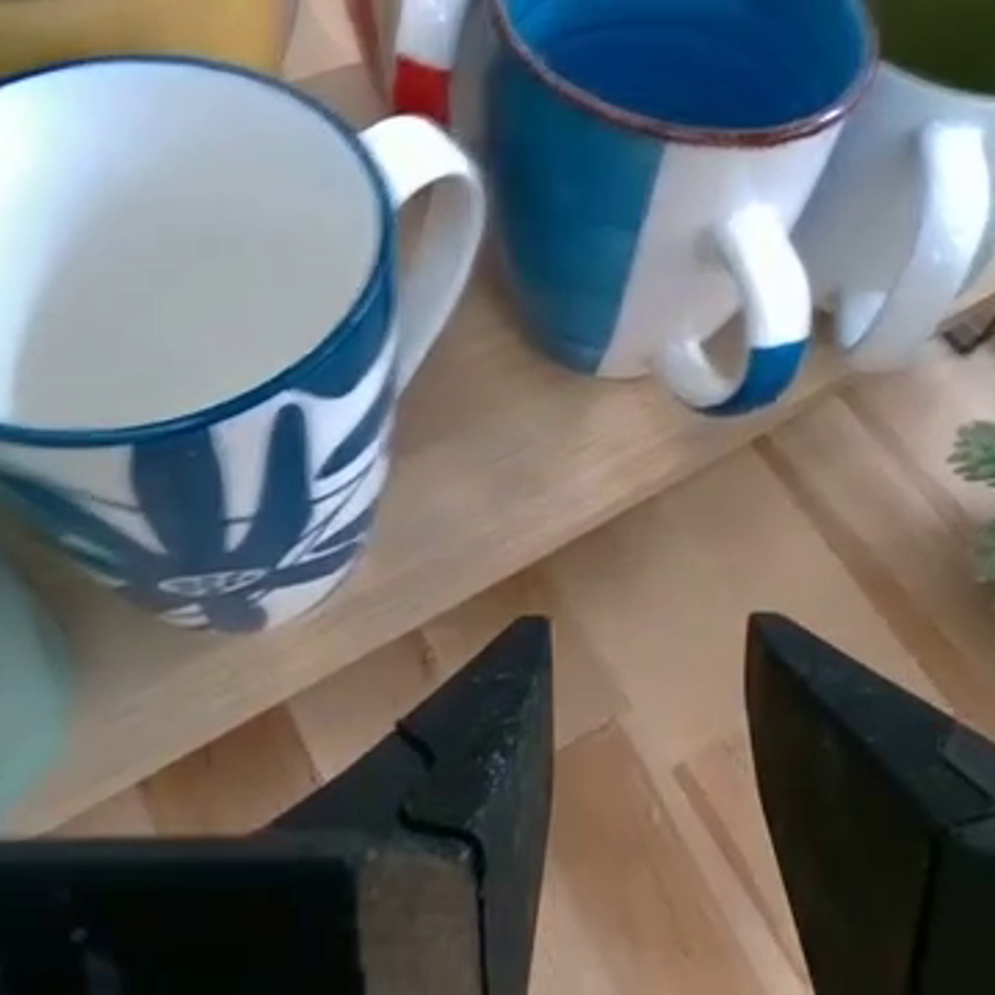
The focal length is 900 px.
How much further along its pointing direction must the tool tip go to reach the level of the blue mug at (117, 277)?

That'd be 0.076 m.

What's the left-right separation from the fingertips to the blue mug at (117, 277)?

My estimate is 0.096 m to the left.

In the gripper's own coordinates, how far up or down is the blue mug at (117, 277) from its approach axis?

You'd move 0.036 m up.

